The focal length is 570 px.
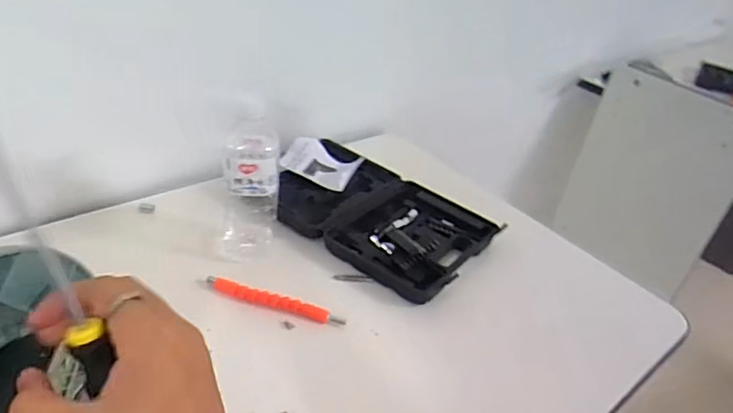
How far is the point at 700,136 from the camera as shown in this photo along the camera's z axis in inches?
48.10

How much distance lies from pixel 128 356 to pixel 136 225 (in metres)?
0.49

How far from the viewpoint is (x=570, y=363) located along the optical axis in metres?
0.76

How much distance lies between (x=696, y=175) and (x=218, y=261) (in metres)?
1.12

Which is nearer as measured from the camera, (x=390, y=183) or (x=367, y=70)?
(x=390, y=183)

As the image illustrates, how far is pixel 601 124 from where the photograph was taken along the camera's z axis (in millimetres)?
1446

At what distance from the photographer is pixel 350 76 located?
104.1cm

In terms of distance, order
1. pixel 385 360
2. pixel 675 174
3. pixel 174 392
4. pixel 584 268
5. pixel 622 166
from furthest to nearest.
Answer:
pixel 622 166, pixel 675 174, pixel 584 268, pixel 385 360, pixel 174 392

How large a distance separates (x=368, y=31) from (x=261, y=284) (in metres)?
0.55

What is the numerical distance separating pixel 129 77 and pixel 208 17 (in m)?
0.16

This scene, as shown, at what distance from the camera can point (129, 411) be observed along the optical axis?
0.917 feet

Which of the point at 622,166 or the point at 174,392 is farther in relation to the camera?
the point at 622,166

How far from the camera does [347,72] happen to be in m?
1.04

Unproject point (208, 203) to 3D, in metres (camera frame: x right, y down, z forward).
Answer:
(-0.216, -0.004, 0.780)

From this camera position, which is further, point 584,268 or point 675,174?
point 675,174

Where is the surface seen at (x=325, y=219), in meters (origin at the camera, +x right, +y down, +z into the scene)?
(-0.056, 0.017, 0.791)

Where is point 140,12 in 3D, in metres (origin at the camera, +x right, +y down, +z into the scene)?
(-0.354, -0.304, 0.894)

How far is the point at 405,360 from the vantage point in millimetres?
650

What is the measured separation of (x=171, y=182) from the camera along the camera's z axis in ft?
2.44

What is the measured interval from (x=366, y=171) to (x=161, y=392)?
62.5cm

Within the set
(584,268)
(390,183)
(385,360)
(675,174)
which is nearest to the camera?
(385,360)

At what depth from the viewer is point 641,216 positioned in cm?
153.8

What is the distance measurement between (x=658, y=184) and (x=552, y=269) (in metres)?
0.82
